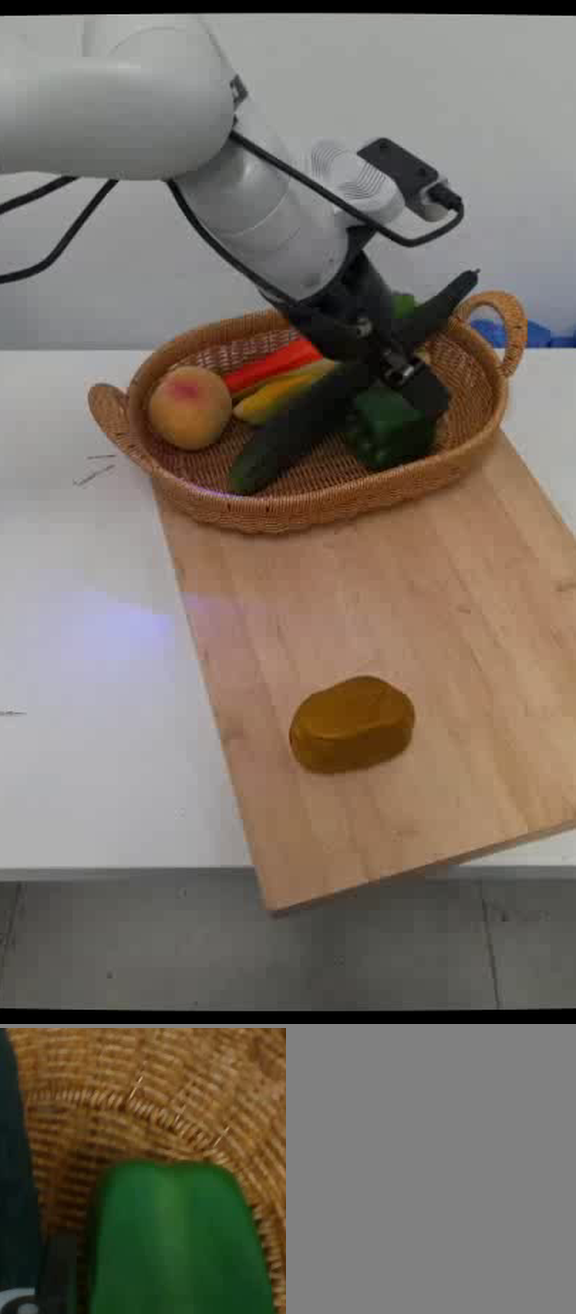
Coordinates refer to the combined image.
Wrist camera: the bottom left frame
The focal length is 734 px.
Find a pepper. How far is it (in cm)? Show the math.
Pixel: (180, 1263)
Edge pixels: (88, 1265), (267, 1265)
Size in the image = 267 - 88 = 179 px
Actual size ≈ 5.4 cm
Depth = focal length * actual size / size in the image = 734 * 5.4 / 179 = 22.1 cm
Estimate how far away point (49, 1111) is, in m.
0.298
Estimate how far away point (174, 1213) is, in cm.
22.6
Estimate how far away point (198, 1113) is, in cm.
29.3
